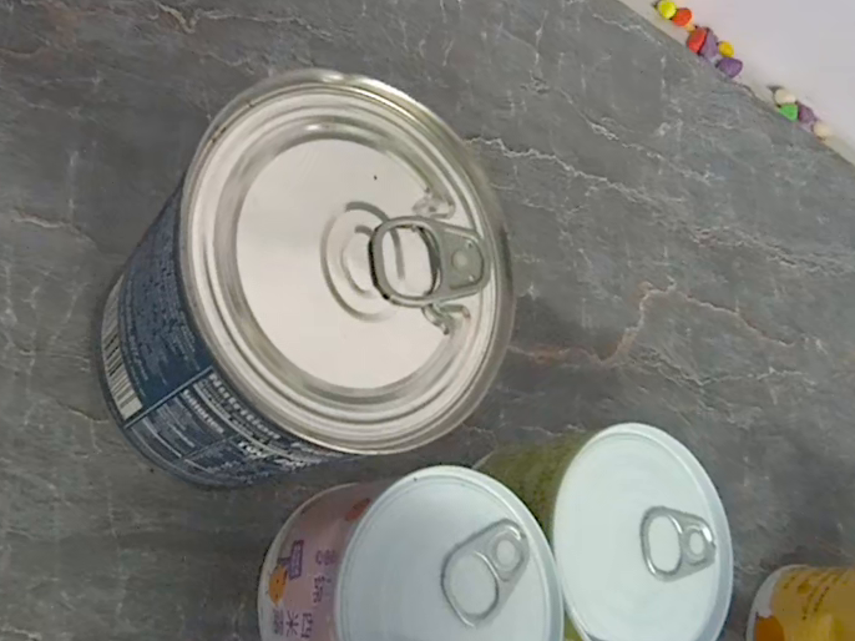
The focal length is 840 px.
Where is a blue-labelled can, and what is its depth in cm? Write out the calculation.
Pixel: (309, 266)
Edges: (164, 208), (482, 400)
Size in pixels = √((482 − 164)² + (400 − 208)²) = 371 px
Real size ≈ 8.5 cm
Depth = focal length × real size ÷ size in pixels = 840 × 8.5 ÷ 371 = 19.2 cm
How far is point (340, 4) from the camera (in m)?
0.34
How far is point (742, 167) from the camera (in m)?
0.43
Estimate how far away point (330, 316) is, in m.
0.19
